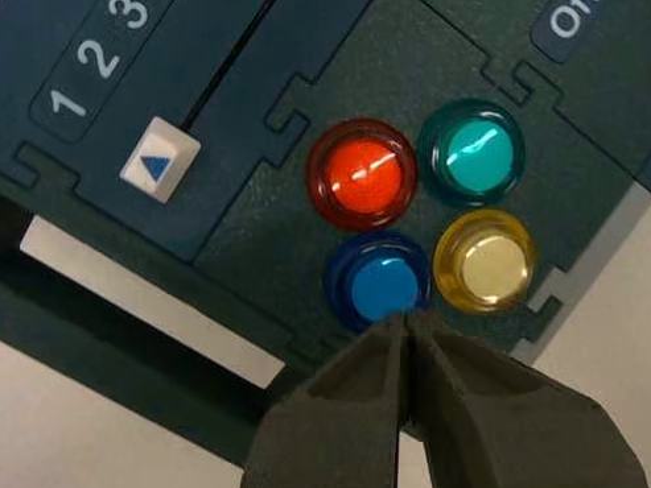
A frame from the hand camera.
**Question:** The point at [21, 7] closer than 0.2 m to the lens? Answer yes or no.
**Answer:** Yes

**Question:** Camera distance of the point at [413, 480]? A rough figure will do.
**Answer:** 0.29 m

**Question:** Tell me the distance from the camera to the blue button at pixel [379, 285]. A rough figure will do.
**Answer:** 0.16 m

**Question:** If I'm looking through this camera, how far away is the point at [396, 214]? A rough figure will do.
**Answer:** 0.17 m

